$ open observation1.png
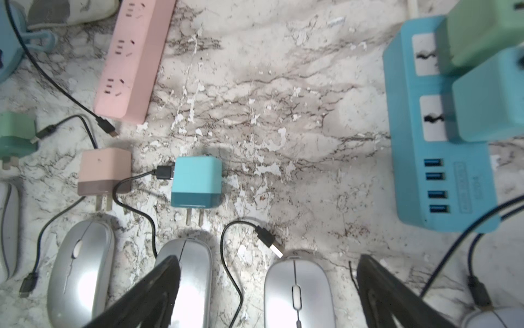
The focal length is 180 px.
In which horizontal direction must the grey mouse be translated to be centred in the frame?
right
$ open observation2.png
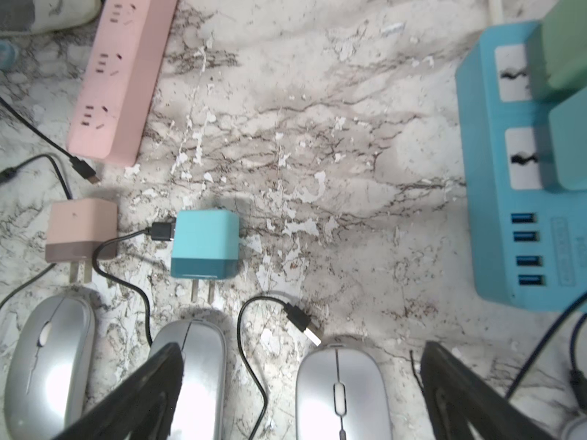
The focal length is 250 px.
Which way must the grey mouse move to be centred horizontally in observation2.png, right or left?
right
